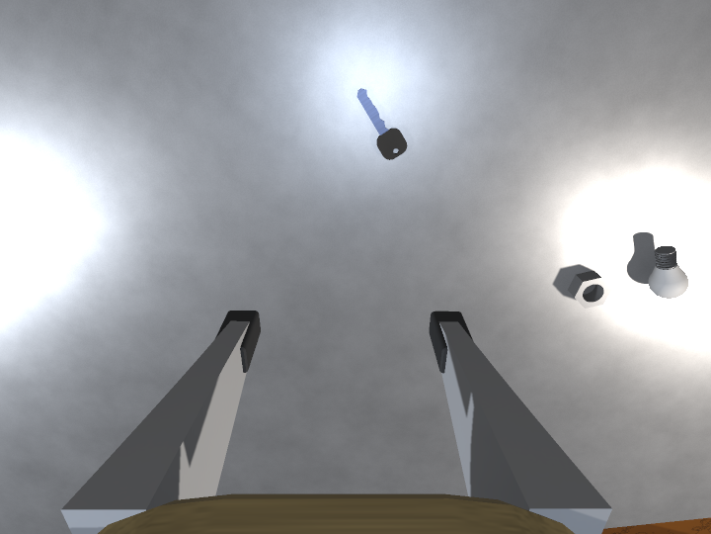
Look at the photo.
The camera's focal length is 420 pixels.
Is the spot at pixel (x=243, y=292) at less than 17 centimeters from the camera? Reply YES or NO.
NO

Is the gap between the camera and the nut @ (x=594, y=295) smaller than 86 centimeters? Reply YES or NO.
YES

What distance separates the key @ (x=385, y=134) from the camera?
30.4 centimeters

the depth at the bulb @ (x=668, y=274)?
32.7 centimeters

